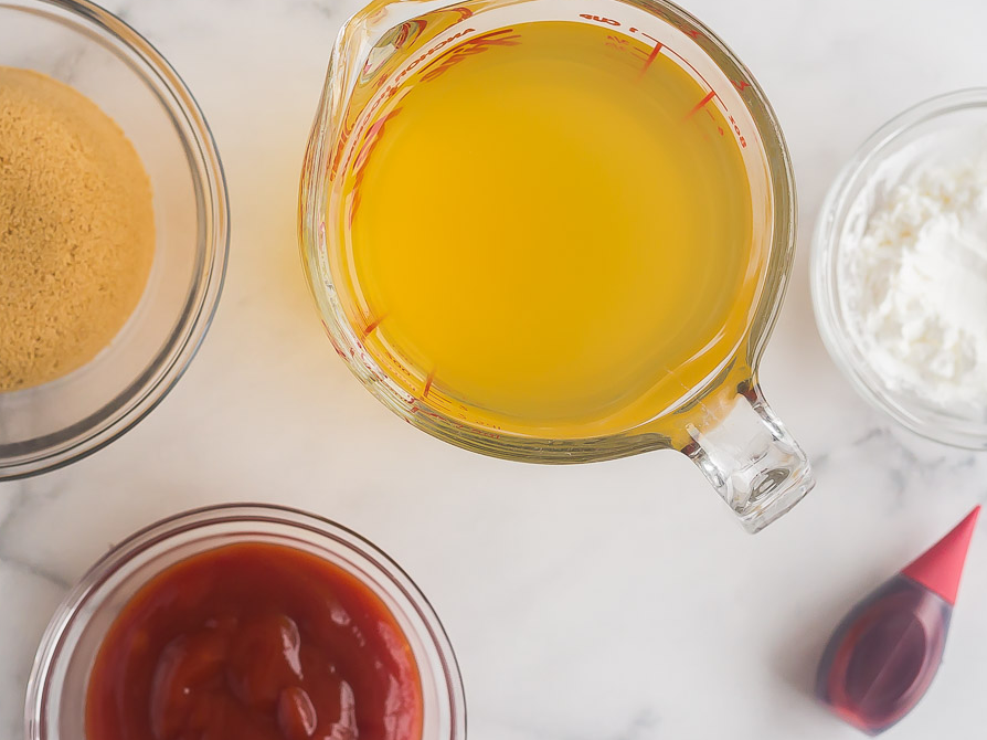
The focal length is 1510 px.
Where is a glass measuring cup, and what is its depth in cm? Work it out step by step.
Position in the image: (692, 403)
Endpoints: (370, 6), (792, 506)
Size in pixels = sqrt((792 - 370)^2 + (506 - 6)^2) = 654 px
Physical size ≈ 14.4 cm
Distance = focal length * physical size / size in pixels = 1510 * 14.4 / 654 = 33.2 cm
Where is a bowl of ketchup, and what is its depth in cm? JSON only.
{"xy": [245, 727], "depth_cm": 35.0}
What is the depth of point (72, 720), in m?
0.375
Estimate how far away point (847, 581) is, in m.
0.397
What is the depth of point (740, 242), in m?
0.339
